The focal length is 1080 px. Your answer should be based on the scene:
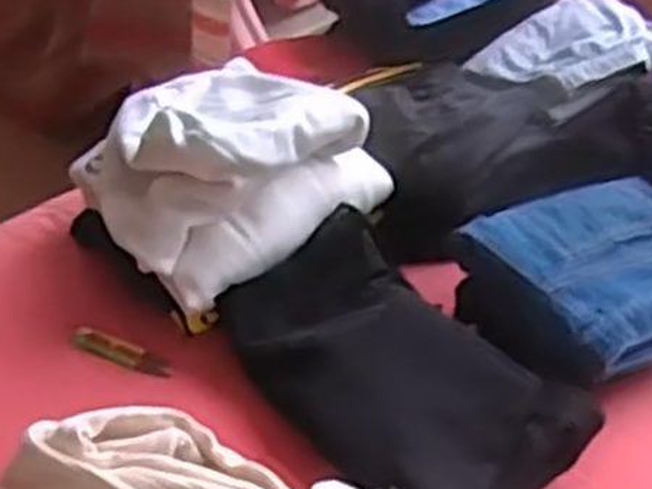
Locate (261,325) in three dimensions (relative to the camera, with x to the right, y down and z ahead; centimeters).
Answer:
(-6.5, 8.2, 108.2)

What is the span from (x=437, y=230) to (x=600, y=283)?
0.228 meters

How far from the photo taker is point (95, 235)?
125.2cm

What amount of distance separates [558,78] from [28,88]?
4.798 ft

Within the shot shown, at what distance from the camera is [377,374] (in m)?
0.995

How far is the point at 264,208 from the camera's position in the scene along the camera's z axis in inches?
44.64

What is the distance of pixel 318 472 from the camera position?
101.3cm

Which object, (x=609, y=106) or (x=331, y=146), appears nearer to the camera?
(x=331, y=146)

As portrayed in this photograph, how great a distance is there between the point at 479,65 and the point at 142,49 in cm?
77.2

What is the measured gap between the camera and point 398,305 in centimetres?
104.2

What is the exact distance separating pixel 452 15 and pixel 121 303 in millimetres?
556

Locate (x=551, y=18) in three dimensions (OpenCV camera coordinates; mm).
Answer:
(282, -281, 1402)

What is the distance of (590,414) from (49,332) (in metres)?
0.581

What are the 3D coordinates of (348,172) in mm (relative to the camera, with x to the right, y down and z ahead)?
(23, -77, 1187)

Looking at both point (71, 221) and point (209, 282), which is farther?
point (71, 221)

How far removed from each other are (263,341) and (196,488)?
23.0 cm

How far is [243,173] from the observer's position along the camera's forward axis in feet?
3.526

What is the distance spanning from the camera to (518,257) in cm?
109.7

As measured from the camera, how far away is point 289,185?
1.157 meters

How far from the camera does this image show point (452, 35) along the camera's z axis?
1383 millimetres
